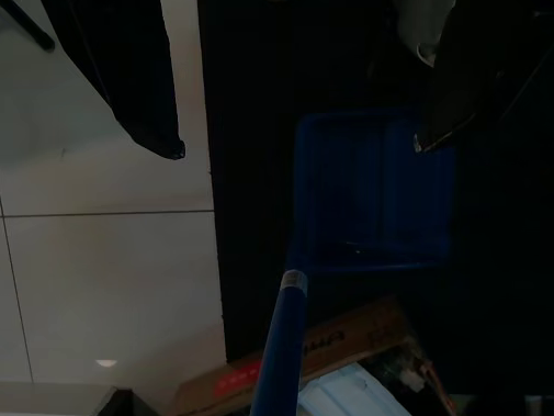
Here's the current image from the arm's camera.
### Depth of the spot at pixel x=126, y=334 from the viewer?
29.7 inches

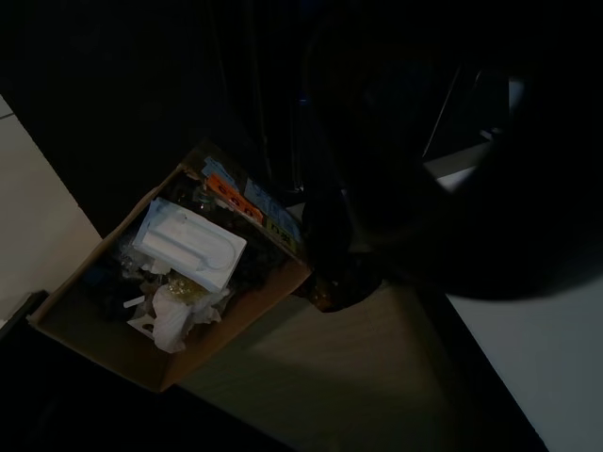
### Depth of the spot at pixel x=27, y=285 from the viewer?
30.6 inches

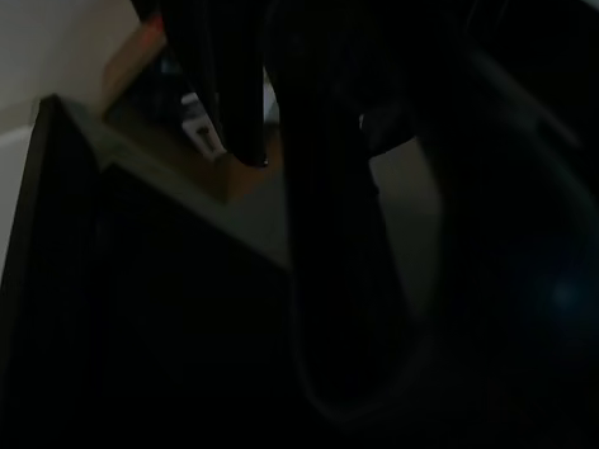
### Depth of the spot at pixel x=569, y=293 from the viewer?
2.6 inches

